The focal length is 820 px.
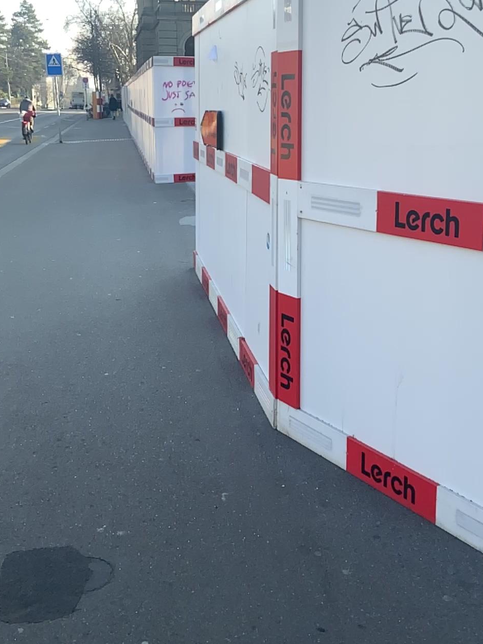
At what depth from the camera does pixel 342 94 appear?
2.97 m

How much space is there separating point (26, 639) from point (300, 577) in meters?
0.83

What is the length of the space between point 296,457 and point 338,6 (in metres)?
1.78

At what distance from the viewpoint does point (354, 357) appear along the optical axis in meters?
3.17

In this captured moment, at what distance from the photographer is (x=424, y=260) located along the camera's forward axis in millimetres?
2750

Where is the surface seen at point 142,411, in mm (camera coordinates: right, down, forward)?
(-472, 423, 3915)

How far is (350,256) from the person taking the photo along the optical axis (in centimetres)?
310

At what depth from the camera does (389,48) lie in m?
2.72

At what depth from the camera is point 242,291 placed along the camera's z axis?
4.43 m

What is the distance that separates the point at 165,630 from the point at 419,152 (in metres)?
1.67

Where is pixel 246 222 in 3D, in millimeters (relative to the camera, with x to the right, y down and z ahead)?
(26, -529, 4304)

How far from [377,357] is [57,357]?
2300mm

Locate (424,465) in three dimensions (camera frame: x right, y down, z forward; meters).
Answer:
(0.64, 0.50, 2.89)

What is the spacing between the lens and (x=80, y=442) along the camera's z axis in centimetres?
358

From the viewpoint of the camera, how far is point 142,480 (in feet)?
10.6

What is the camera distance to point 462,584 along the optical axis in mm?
2526
